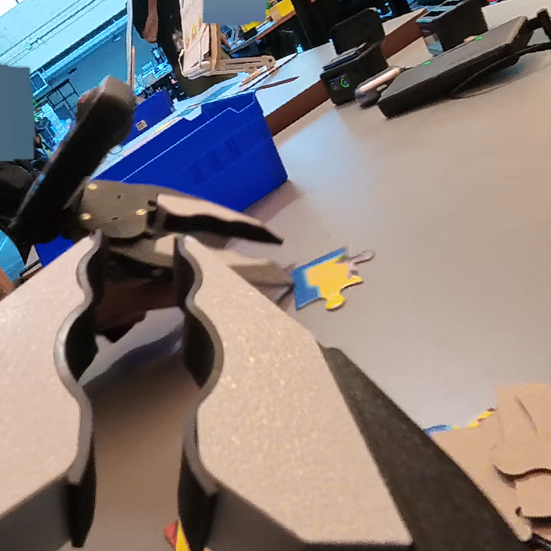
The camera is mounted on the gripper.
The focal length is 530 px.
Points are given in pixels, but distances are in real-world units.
[INFO] pixel (282, 73) to pixel (262, 183) straight line: 69.9 cm.
[INFO] pixel (136, 336) to pixel (440, 241) straight line: 24.3 cm.
[INFO] pixel (272, 459) to pixel (129, 499) straight line: 22.7 cm.
[INFO] camera range gap pixel (136, 336) over pixel (129, 499): 17.5 cm.
[INFO] pixel (440, 241) distance to camera: 35.1 cm.
[INFO] pixel (282, 73) camera distance: 120.2 cm.
[INFO] pixel (272, 459) distance from lens: 7.5 cm.
[INFO] depth to pixel (262, 183): 59.2 cm.
